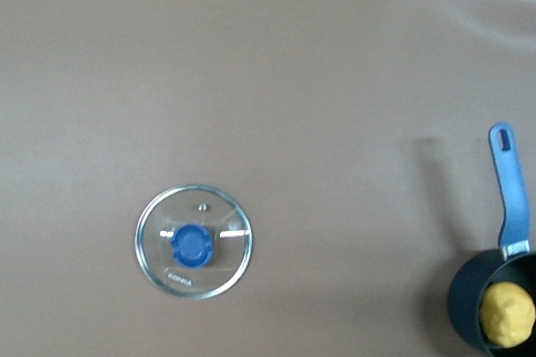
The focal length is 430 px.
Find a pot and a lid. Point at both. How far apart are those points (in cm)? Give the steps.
Pot: pixel (468, 304), depth ≈ 58.3 cm
Lid: pixel (193, 242), depth ≈ 58.5 cm
Difference in the image plane ≈ 38.6 cm
Depth difference = 58.5 - 58.3 = 0.2 cm
Distance = sqrt(difference in the image plane^2 + depth difference^2) = sqrt(38.6^2 + 0.2^2) = 38.6 cm
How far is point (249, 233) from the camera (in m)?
0.640
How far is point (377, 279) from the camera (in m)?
0.643
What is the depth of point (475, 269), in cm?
60.0
